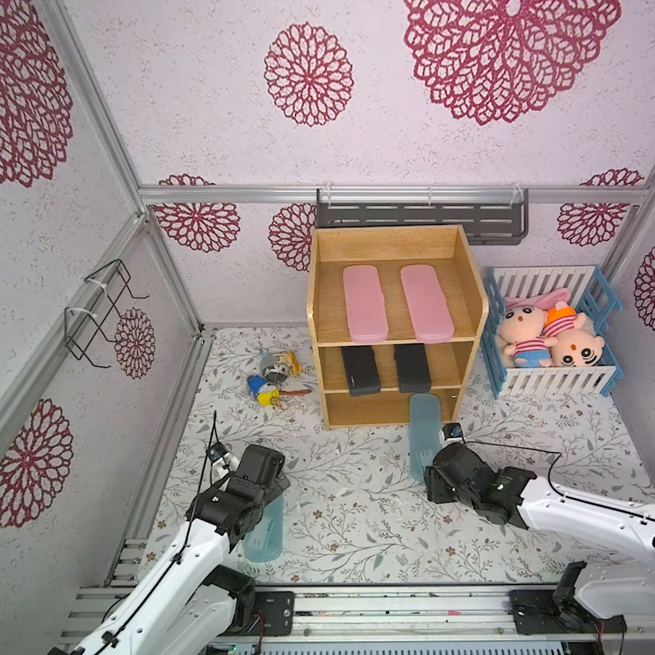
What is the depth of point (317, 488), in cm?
91.7
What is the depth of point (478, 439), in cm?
99.8
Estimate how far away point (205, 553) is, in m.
0.52
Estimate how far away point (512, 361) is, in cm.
104.9
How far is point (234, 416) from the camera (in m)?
1.03
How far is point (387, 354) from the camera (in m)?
0.94
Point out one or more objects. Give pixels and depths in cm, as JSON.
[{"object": "black pencil case", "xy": [414, 355], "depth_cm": 92.5}, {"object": "orange striped plush toy", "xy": [572, 343], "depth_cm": 101.0}, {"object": "grey plush keychain toy", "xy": [274, 372], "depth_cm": 105.5}, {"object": "blue yellow keychain toy", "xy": [267, 394], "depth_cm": 102.8}, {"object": "blue white toy crate", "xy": [594, 295], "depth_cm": 115.4}, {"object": "pink plush pig toy", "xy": [522, 322], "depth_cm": 103.5}]
